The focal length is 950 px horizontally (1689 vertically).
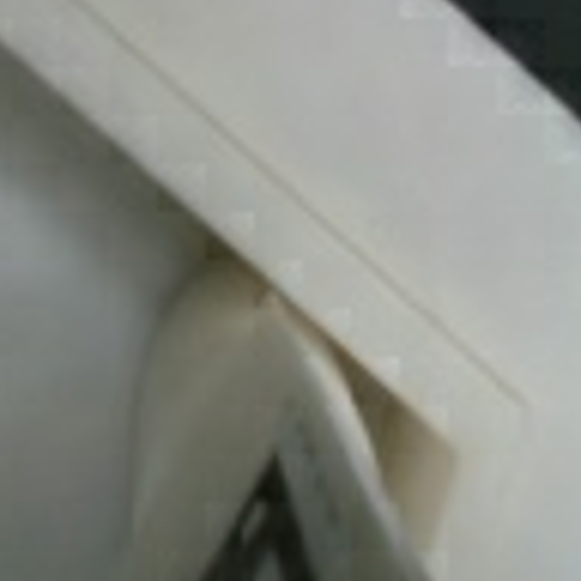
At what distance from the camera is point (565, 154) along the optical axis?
0.12 m

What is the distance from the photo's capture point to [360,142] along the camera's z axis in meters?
0.12

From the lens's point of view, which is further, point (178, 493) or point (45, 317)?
point (45, 317)

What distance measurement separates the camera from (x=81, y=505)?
14.3 cm

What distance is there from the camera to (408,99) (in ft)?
0.38

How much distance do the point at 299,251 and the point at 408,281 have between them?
0.01 meters

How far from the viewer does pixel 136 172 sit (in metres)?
0.14

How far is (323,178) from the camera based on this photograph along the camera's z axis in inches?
4.56

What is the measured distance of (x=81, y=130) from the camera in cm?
13.5

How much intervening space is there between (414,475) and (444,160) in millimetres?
24

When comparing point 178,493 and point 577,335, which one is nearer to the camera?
point 178,493

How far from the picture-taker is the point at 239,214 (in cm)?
11.5

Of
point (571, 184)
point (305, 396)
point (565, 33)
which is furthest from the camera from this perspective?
point (565, 33)

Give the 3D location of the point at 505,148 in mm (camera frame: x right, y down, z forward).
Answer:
(26, -10, 119)

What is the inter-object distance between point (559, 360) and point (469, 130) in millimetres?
20

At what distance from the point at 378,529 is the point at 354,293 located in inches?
1.70

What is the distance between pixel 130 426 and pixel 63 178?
0.076 feet

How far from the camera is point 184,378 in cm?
12.6

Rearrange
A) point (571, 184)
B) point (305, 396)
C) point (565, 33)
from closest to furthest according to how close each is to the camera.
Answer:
1. point (305, 396)
2. point (571, 184)
3. point (565, 33)

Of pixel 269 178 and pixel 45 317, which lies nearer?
pixel 269 178

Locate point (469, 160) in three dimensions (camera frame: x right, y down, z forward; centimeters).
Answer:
(2.1, -0.9, 11.8)

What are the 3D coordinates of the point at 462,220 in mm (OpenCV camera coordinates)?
(21, -5, 119)
